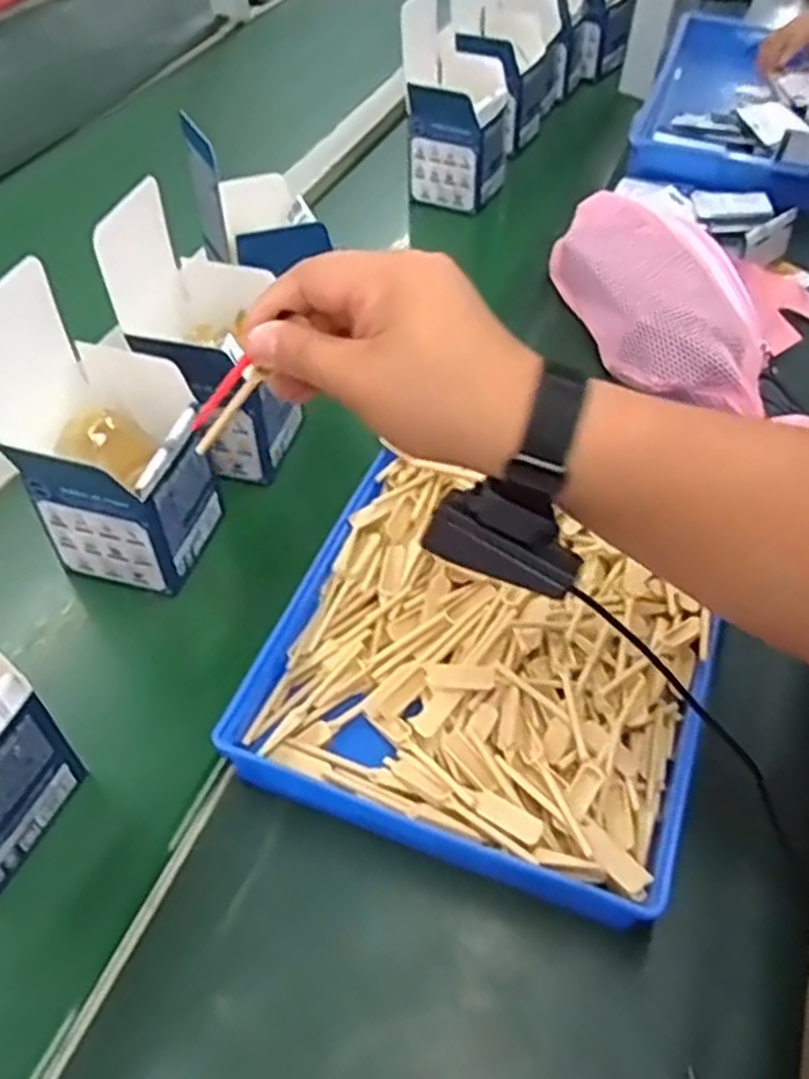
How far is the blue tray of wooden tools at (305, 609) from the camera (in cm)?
46.3
